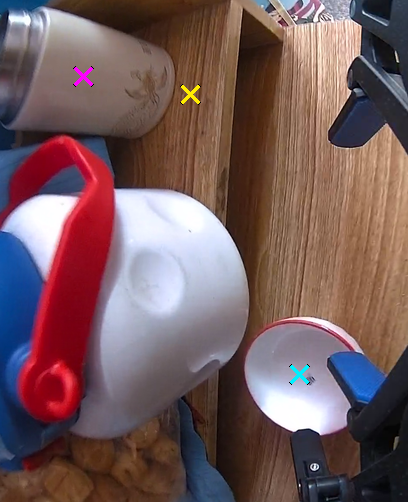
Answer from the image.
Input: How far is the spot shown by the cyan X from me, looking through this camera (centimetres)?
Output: 21.3 cm.
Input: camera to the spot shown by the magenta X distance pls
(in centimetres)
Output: 13.1 cm.
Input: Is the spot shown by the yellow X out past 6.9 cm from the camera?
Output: Yep.
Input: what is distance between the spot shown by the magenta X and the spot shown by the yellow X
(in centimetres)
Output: 6.4 cm.
